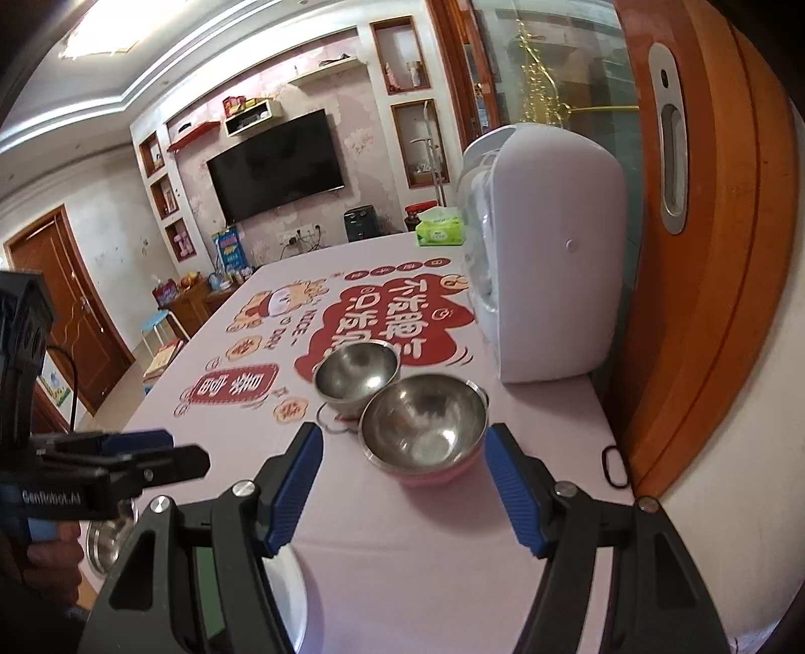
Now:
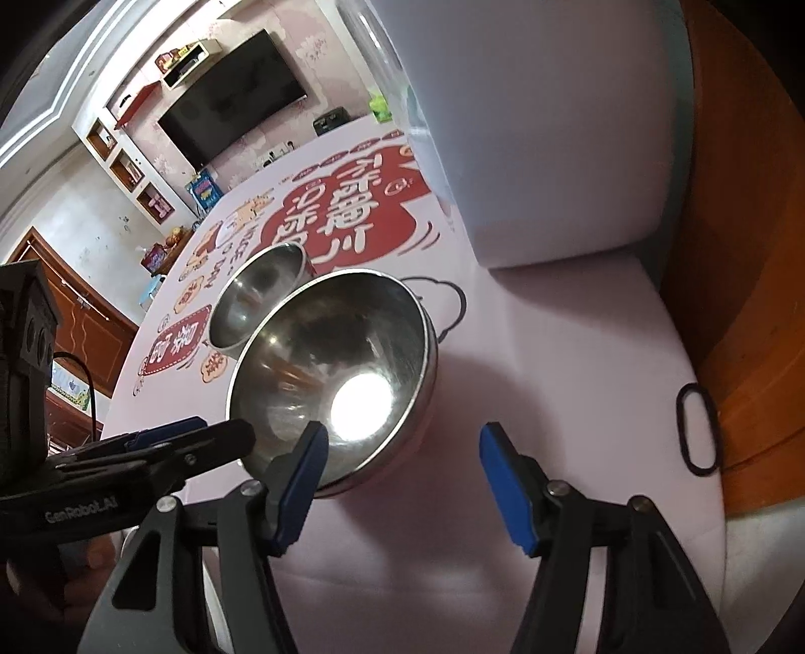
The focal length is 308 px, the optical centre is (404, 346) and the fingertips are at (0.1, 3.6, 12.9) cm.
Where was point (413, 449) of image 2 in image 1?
[463, 469]
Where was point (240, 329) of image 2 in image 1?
[336, 390]
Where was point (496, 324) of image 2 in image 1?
[506, 413]
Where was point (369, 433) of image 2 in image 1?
[440, 459]
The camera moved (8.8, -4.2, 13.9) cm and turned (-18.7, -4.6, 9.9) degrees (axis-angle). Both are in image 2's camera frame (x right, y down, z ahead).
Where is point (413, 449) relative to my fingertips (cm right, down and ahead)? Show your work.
In image 1: (463, 469)
Lens distortion: too large to triangulate
Depth ≈ 12.8 cm
Right of the camera ≈ 0.4 cm
Down from the camera ≈ 4.5 cm
From the fingertips = (right, down, depth) - fingertips = (0.4, 4.5, 12.8) - (0.1, 3.6, 12.9) = (0.3, 0.9, -0.1) cm
If I closed now, would that point be between the fingertips? yes
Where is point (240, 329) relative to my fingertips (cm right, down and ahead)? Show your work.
In image 1: (336, 390)
Lens distortion: too large to triangulate
Depth ≈ 24.0 cm
Right of the camera ≈ -14.2 cm
Down from the camera ≈ -1.5 cm
From the fingertips = (right, down, depth) - fingertips = (-14.2, -1.5, 24.0) - (0.1, 3.6, 12.9) = (-14.3, -5.1, 11.1) cm
If I closed now, would that point be between the fingertips? no
